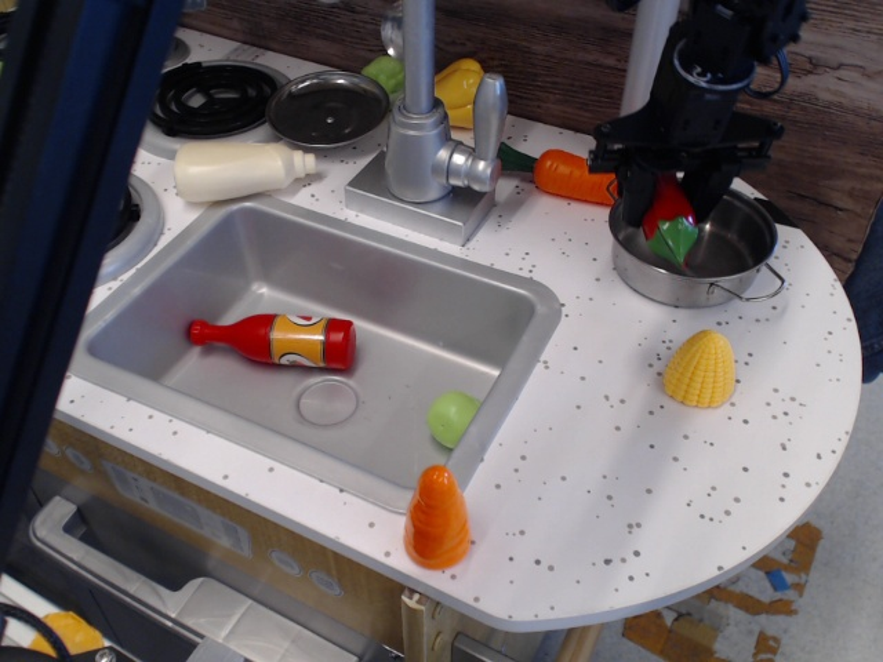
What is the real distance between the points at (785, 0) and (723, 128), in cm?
8.4
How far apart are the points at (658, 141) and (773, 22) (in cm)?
9.0
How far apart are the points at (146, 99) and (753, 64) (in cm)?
34.4
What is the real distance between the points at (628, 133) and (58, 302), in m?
0.35
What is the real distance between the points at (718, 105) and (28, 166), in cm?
36.0
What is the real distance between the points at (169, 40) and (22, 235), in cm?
4.3
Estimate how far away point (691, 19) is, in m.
0.41
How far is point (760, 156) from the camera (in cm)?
46.5
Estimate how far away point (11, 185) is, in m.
0.14
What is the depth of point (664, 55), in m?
0.44
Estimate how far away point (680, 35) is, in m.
0.42
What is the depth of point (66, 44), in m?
0.14
